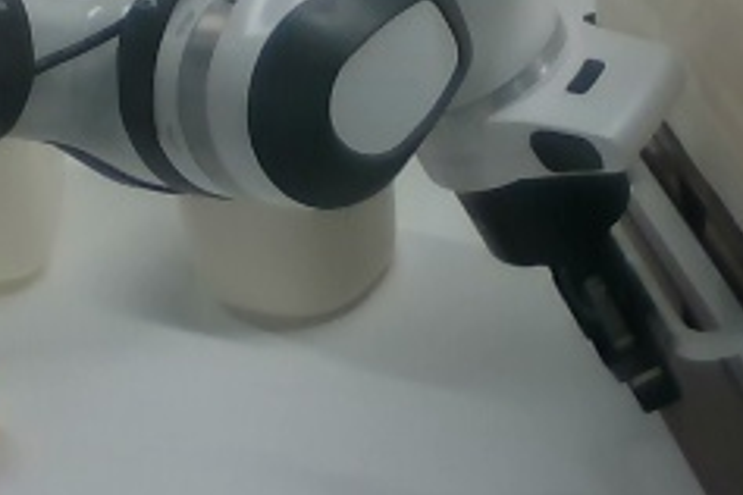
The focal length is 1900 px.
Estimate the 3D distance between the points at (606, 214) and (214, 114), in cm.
21.2
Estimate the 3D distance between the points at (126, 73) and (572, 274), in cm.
22.9
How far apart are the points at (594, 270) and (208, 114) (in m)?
0.219
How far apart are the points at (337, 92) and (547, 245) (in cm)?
17.5
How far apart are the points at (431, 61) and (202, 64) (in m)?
0.091
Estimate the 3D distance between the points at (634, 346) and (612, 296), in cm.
3.2
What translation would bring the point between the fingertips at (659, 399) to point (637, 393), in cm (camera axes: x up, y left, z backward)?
0.4, 1.3, 1.2
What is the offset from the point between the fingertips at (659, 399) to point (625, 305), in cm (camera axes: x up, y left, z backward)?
5.1, 2.9, 7.0
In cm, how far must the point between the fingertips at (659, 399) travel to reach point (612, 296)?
9.9
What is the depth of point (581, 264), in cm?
87.0
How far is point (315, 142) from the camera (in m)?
0.736
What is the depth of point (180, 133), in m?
0.769
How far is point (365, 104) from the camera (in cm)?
74.0
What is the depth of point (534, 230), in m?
0.859
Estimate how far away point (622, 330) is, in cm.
87.1
